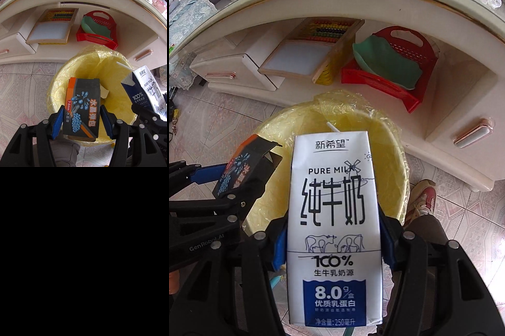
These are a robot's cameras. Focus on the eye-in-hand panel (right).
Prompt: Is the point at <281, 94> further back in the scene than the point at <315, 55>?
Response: Yes

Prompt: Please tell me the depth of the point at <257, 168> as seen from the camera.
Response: 141 mm

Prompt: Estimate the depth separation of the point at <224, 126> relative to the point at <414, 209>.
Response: 255 mm

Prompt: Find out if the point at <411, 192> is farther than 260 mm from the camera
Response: Yes

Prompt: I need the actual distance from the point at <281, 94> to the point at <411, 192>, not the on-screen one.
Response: 513 mm

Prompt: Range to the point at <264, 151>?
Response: 148 mm

